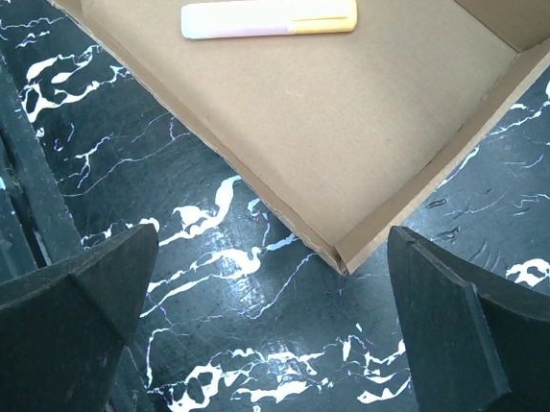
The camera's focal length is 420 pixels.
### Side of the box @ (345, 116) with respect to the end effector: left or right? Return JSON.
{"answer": "right"}

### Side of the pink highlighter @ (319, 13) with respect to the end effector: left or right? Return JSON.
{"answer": "right"}

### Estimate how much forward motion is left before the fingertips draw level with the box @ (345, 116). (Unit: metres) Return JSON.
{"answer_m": 0.132}

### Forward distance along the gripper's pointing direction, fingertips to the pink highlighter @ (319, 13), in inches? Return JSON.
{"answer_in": 7.0}

